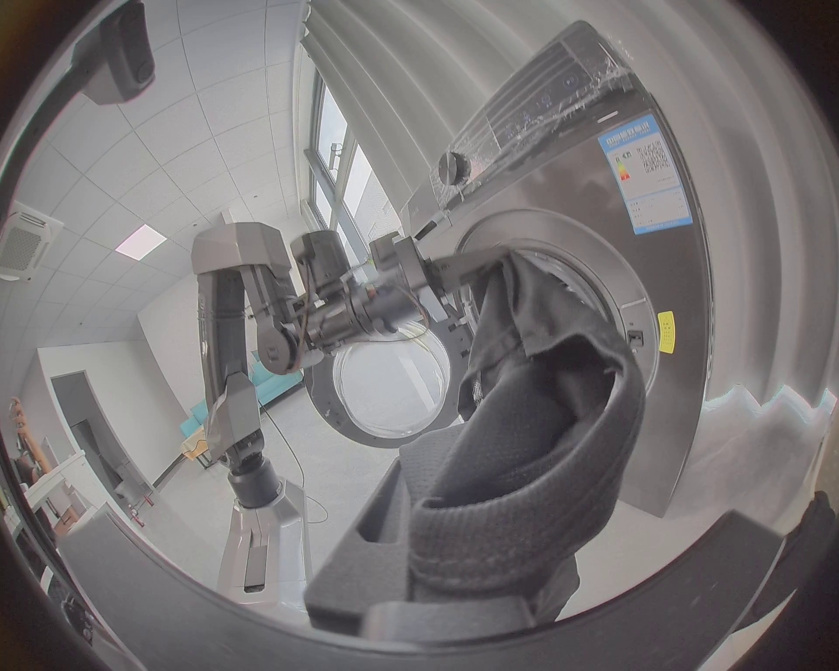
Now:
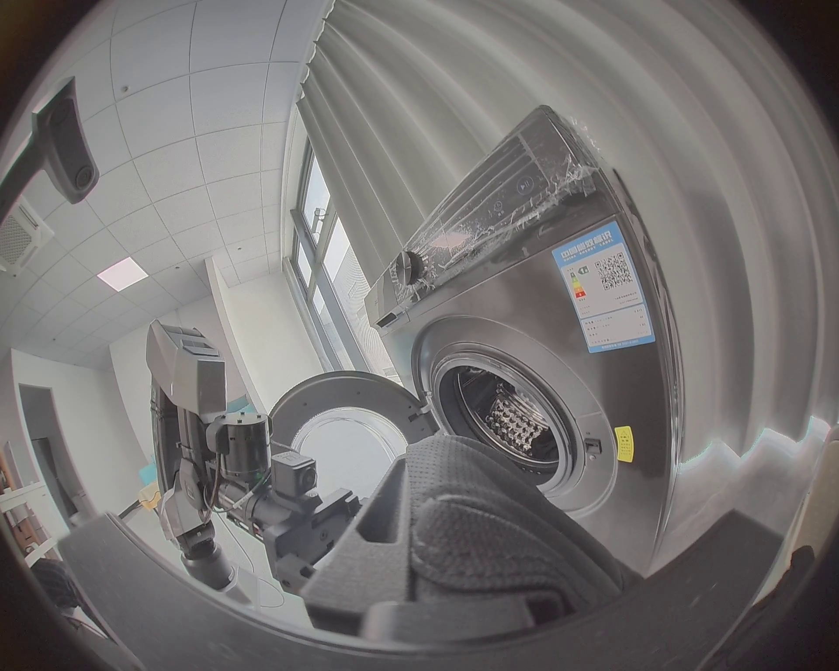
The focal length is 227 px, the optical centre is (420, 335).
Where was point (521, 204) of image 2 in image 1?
[568, 96]
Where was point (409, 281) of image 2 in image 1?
[453, 181]
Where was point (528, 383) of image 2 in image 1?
[574, 274]
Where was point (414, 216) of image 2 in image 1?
[441, 135]
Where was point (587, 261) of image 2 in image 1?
[630, 147]
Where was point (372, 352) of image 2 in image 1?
hidden
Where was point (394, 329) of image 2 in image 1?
[434, 238]
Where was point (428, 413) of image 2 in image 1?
[466, 324]
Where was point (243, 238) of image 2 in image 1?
[258, 185]
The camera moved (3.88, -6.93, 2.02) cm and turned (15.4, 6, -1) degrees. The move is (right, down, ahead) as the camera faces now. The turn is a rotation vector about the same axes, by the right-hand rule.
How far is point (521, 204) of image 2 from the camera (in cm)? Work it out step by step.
Match in image 1: (568, 96)
Lens distortion: too large to triangulate
Estimated depth ≈ 18.7 cm
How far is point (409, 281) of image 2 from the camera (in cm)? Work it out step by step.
Match in image 1: (453, 181)
Lens distortion: too large to triangulate
Estimated depth ≈ 36.7 cm
